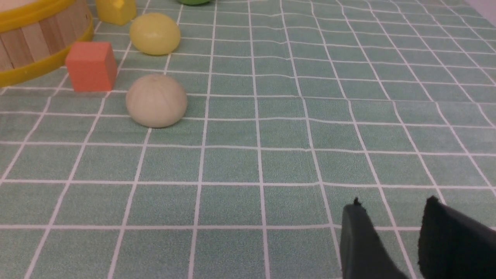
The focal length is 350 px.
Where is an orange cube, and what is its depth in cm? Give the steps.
Pixel: (90, 59)
Edge pixels: (66, 66), (117, 66)
Span in the image = 117 - 66 = 51 px
True span: about 4.8 cm
Distance = focal length * true span / span in the image = 350 * 4.8 / 51 = 32.9 cm
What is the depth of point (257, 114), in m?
0.341
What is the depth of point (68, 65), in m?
0.330
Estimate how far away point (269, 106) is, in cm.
35.1
